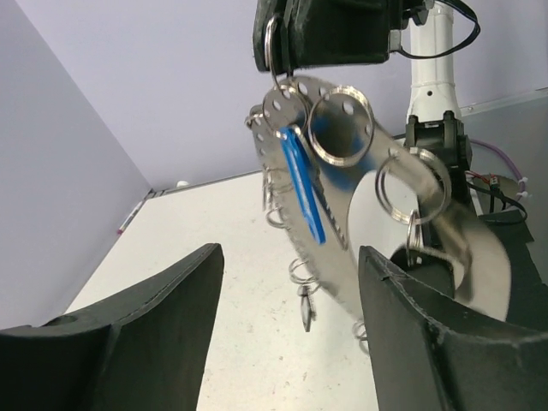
* **front-most of the point at 280,72, the point at 92,288:** The point at 280,72.
* **viewer distance to the point at 263,370:** 48 cm.
* **nearer of the point at 324,253 and the point at 176,381:** The point at 176,381.
* **the point at 324,253 / the point at 186,251 distance:** 64 cm.
